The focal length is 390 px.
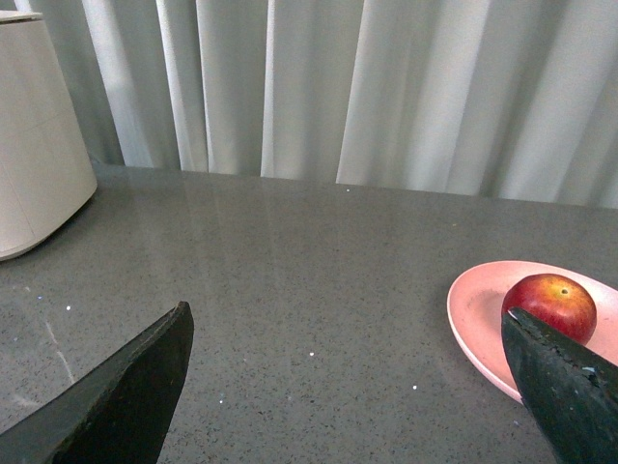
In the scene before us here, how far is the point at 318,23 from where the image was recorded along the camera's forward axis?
23.66 inches

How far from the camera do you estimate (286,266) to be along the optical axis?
1.705 ft

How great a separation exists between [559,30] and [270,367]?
0.616 metres

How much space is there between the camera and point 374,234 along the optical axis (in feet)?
1.933

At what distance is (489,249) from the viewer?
0.554 meters

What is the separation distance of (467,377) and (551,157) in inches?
18.40

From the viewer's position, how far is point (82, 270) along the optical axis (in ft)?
1.681

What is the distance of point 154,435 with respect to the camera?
3.23 inches

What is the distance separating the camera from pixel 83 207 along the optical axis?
667 millimetres

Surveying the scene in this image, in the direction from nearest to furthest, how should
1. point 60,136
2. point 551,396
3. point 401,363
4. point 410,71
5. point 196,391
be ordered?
point 551,396 < point 196,391 < point 401,363 < point 60,136 < point 410,71

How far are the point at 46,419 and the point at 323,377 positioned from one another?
1.071 feet

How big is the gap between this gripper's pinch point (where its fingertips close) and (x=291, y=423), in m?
0.264

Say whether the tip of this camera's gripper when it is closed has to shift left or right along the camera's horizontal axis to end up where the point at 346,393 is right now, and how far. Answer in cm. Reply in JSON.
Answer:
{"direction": "right", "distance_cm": 2.6}

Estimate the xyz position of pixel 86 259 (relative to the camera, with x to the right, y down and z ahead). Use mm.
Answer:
(-310, 30, 534)

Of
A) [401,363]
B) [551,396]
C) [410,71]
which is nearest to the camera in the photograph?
[551,396]

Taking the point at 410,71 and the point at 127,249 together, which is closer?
the point at 127,249

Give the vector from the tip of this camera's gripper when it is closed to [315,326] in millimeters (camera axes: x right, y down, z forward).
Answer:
(-1, 76, 322)

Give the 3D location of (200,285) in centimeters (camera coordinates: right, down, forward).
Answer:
(-13.6, 6.0, 48.5)

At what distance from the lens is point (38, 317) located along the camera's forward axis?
0.436 m

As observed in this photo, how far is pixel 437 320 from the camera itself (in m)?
0.431

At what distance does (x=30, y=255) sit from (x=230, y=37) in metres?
0.449

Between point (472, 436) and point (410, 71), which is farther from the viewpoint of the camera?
point (410, 71)

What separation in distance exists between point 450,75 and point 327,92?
7.93 inches

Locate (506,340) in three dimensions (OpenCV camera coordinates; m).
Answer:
(0.051, 0.026, 0.098)

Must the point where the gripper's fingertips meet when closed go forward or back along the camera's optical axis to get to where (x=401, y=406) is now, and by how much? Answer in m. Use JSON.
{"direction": "forward", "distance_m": 0.238}

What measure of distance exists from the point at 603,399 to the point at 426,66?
2.122 ft

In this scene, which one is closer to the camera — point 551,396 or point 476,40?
point 551,396
